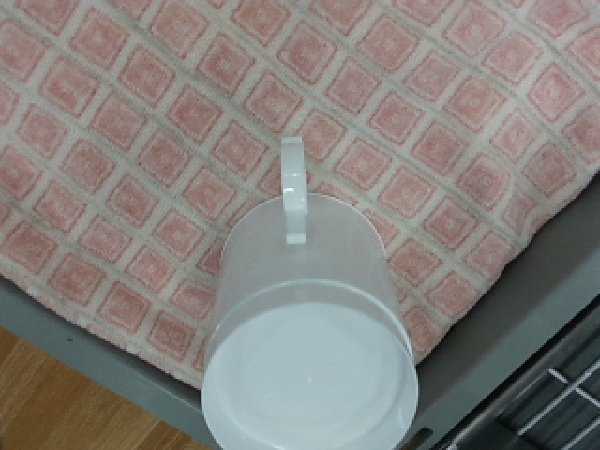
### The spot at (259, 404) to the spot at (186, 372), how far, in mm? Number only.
73

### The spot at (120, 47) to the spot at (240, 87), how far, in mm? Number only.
48

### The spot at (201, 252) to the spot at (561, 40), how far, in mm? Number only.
162

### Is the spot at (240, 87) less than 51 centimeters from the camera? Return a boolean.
true

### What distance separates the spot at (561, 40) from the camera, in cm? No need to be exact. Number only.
22

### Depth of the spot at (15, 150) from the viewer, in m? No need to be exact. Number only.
0.23

